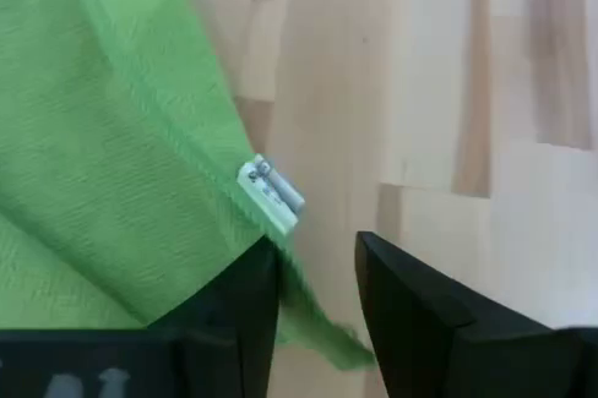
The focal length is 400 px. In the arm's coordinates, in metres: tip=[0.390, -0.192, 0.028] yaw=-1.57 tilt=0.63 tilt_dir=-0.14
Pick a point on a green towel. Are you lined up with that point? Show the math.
Green towel: at (69, 210)
Going straight down, the gripper lands at: (298, 260)
Error right in the picture ≈ -0.078 m
Error up in the picture ≈ 0.015 m
Picture right, in the arm's axes = (cos(yaw), sin(yaw)) = (cos(-1.57), sin(-1.57)) = (0.001, -1.000)
Picture up, in the arm's axes = (-sin(yaw), cos(yaw)) = (1.000, 0.001)
Move = error right · picture right + error up · picture up = -0.078 · (0.001, -1.000) + 0.015 · (1.000, 0.001) = (0.015, 0.078) m
New position = tip + move = (0.390, -0.192) + (0.015, 0.078) = (0.405, -0.114) m
Length of the move = √(0.015² + 0.078²) = 0.079 m
Lined up (within 0.02 m)? 0.079 ≥ 0.02, so no
